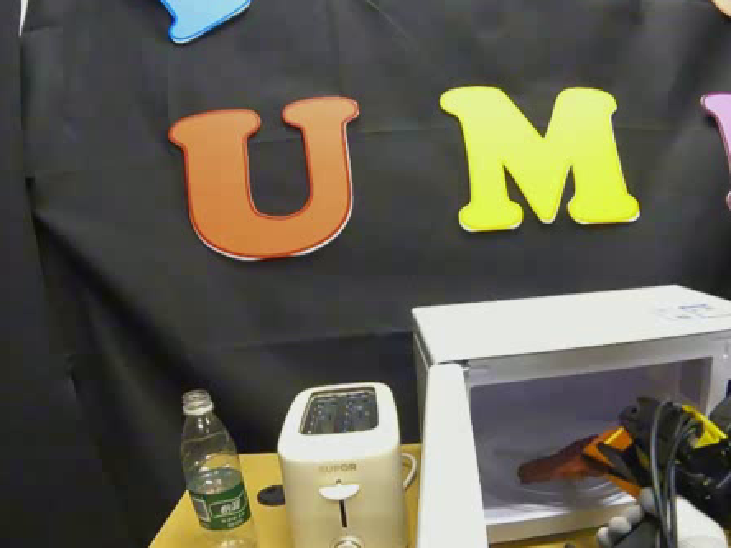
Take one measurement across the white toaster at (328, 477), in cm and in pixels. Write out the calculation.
Actual size ≈ 11.2 cm
Opposite edges: (281, 484), (400, 467)
Size in pixels = √((400 - 281)² + (484 - 467)²) = 120 px
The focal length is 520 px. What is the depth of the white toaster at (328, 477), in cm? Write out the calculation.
Distance = focal length × actual size / size in pixels = 520 × 11.2 / 120 = 48.5 cm
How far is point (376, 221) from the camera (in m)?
0.814
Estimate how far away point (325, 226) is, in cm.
80.9
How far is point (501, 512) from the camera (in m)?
0.493
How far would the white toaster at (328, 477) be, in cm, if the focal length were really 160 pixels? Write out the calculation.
Distance = focal length × actual size / size in pixels = 160 × 11.2 / 120 = 14.9 cm
